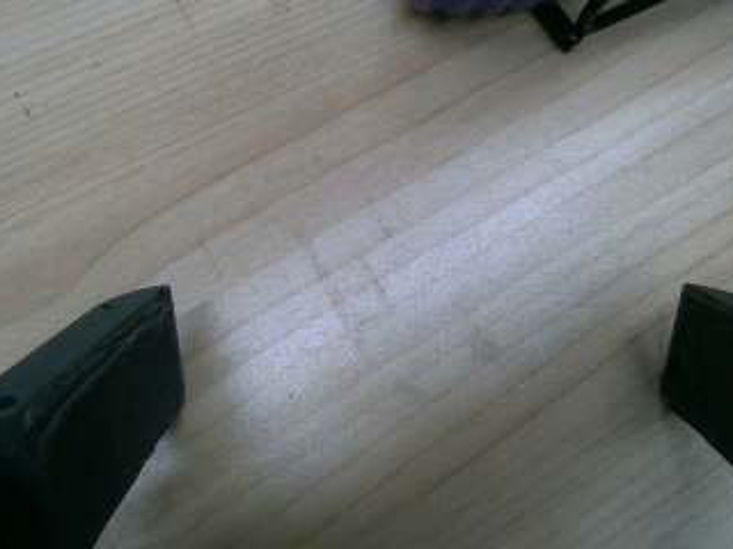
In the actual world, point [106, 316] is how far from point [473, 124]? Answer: About 3.3 in.
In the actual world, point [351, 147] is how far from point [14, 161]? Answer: About 3.0 in.
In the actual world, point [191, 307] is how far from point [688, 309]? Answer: About 3.6 in.
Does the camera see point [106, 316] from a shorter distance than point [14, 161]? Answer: Yep.
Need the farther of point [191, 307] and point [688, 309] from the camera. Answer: Point [191, 307] is more distant.
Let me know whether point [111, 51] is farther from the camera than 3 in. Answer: Yep.
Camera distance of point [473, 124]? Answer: Point [473, 124] sits about 4.4 in away.
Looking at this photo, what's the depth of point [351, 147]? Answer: Close to 4.4 in.
